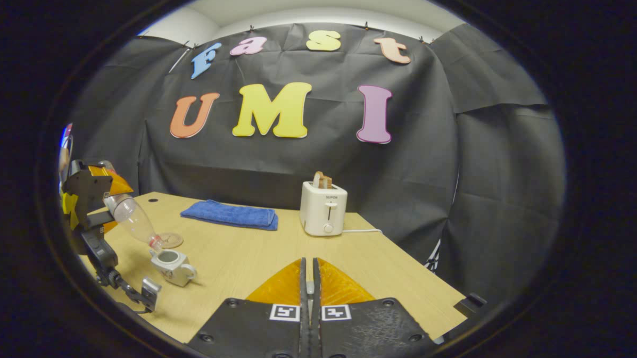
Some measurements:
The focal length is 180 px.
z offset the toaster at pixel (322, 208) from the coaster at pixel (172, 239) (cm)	20.6
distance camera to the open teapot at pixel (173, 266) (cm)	16.4
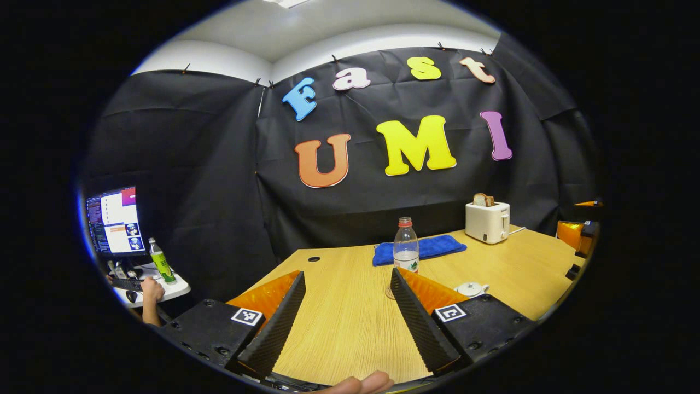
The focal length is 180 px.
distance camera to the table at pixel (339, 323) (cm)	27.3
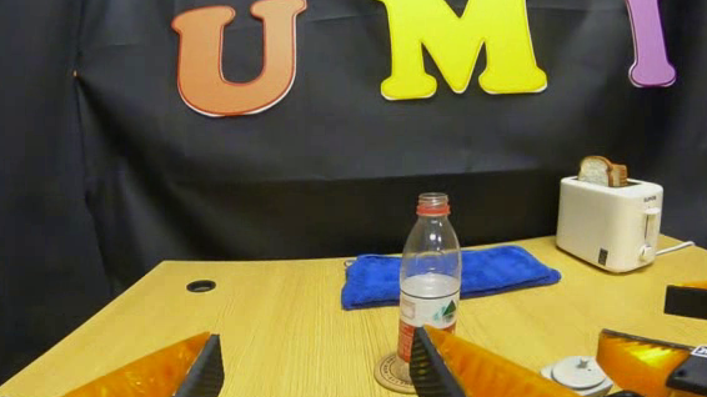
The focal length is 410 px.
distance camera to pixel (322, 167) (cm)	73.6
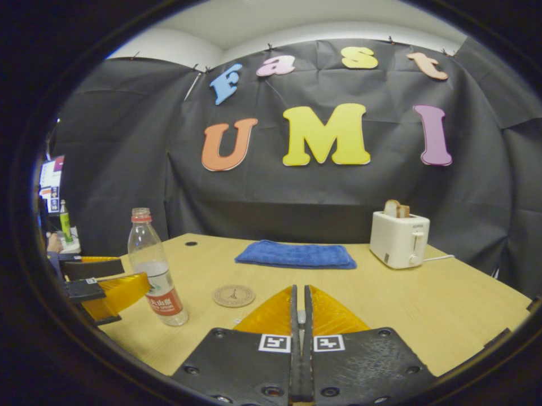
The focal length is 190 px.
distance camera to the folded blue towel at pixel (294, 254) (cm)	55.1
